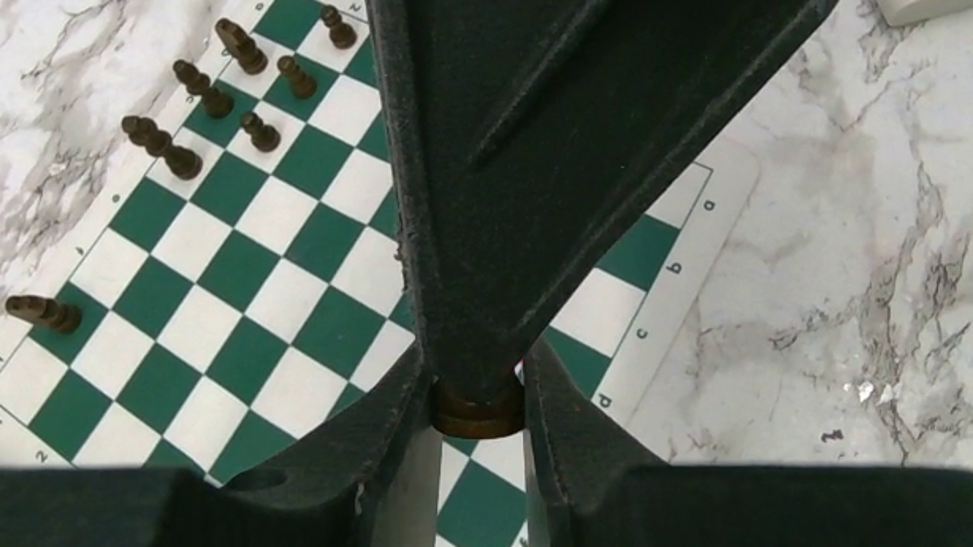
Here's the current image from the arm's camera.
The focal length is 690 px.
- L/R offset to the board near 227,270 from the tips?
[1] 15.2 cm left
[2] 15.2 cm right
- 1
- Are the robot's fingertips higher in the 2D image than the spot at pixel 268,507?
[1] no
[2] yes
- 2
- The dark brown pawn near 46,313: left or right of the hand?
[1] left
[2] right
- 1
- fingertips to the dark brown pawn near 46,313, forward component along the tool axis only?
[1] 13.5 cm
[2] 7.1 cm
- 1
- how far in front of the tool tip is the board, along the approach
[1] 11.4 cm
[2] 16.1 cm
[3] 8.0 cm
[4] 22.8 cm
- 2
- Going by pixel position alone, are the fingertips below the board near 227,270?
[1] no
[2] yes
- 2
